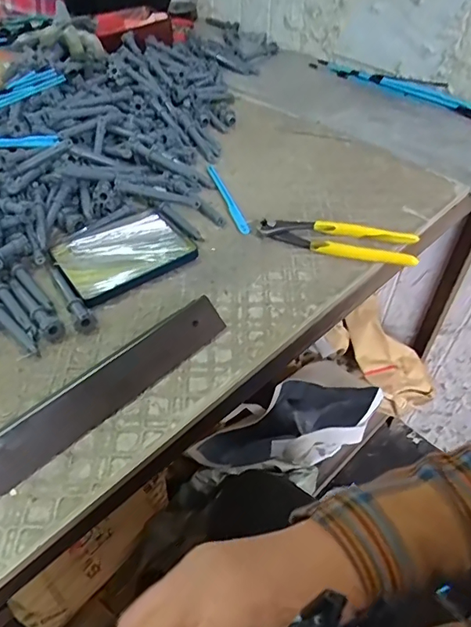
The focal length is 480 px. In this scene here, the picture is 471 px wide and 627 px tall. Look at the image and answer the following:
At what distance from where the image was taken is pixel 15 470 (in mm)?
333

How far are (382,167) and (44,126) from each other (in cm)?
41.7

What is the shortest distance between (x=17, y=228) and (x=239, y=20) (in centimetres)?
70.2

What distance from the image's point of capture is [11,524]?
0.315 m

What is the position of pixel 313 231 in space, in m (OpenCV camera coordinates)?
(0.084, -0.088, 0.516)

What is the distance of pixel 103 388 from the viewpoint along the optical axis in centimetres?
37.3

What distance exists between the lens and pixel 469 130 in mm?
659

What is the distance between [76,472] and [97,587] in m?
0.699

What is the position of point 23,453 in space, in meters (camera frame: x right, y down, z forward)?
(-0.150, 0.099, 0.338)

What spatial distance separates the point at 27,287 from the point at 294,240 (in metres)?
0.272

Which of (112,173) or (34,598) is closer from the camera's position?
(112,173)

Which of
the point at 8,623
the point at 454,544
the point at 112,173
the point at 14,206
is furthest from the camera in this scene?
the point at 8,623

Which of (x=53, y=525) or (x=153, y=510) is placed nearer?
(x=53, y=525)

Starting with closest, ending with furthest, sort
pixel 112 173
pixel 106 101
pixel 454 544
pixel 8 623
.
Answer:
pixel 454 544, pixel 112 173, pixel 106 101, pixel 8 623

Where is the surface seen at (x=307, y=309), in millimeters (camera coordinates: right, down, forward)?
(67, -3, 447)

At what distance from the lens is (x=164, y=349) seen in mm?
400

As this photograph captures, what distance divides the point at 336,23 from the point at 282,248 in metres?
0.510

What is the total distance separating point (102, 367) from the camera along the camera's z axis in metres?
0.376

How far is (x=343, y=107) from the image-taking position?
74.2 cm

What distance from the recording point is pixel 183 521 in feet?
3.146

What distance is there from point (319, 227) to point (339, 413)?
2.131 ft

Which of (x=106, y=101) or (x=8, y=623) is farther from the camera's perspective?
(x=8, y=623)

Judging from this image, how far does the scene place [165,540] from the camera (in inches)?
36.10
